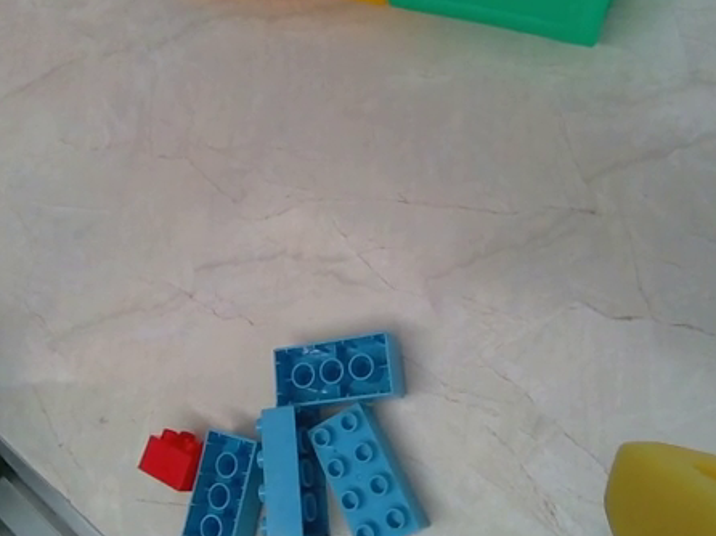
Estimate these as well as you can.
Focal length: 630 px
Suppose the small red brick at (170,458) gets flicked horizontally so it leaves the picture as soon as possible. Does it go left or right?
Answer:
left
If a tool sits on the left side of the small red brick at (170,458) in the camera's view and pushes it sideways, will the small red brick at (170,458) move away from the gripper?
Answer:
no
